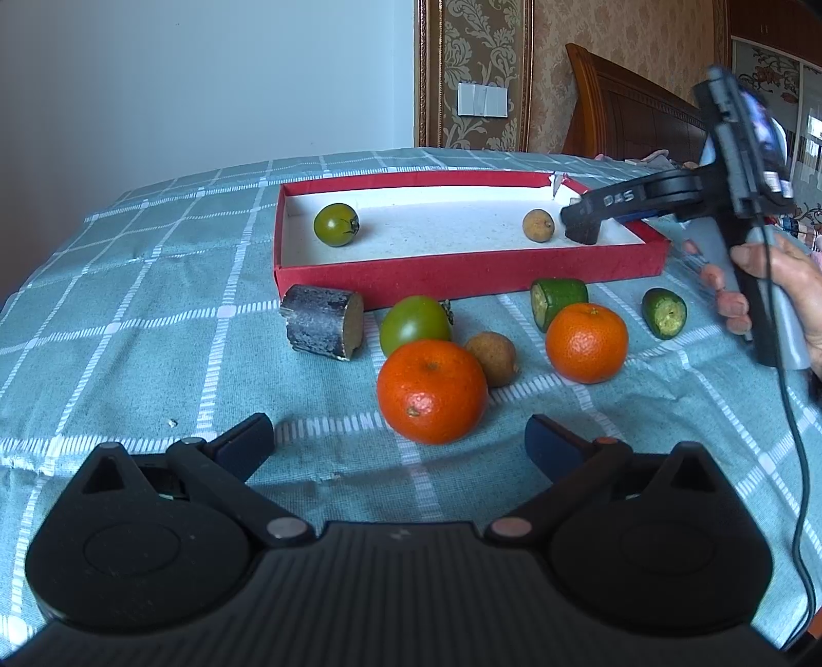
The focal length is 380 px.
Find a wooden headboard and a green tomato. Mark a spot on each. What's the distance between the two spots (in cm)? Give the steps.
Wooden headboard: at (623, 114), depth: about 111.2 cm
Green tomato: at (415, 318), depth: about 17.3 cm
Offset in the image plane: about 116.7 cm
Depth offset = 111.2 - 17.3 = 93.9 cm
Straight-line distance = sqrt(offset in the image plane^2 + depth offset^2) = sqrt(116.7^2 + 93.9^2) = 149.8 cm
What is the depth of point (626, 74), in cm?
109.3
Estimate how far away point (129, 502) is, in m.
0.06
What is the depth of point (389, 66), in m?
0.80
